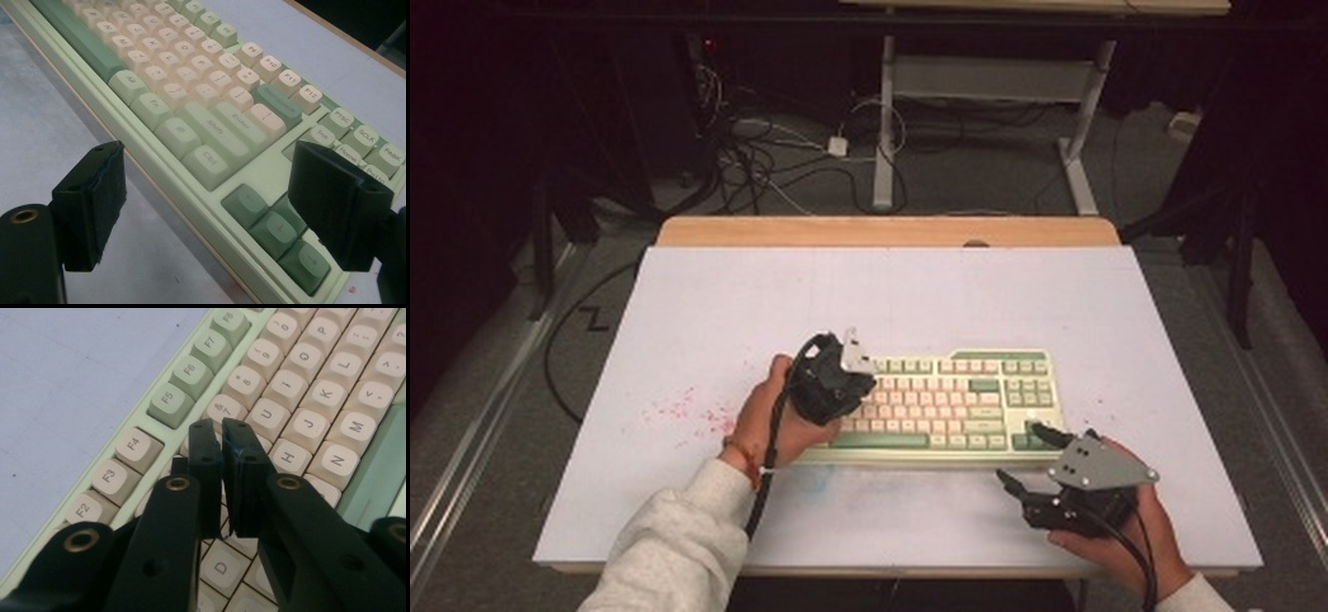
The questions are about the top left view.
Camera-to-arrow keys at (277, 228) range, in cm? Approx. 13.1 cm
Report the depth value at the point at (361, 142). (Unit: cm) Approx. 18.5 cm
From where this photo was taken, how far away is the point at (245, 70), in cm? Approx. 20.1 cm
Which object lies further away from the lens, the point at (365, 190) or the point at (364, 42)? The point at (364, 42)
The point at (66, 146) further away than the point at (289, 270)? Yes
Depth to the point at (118, 174), please. (Unit: cm) Approx. 9.4 cm
I'm wondering how far the arrow keys at (277, 228) is from the point at (118, 174). (Unit: cm) Approx. 7.9 cm
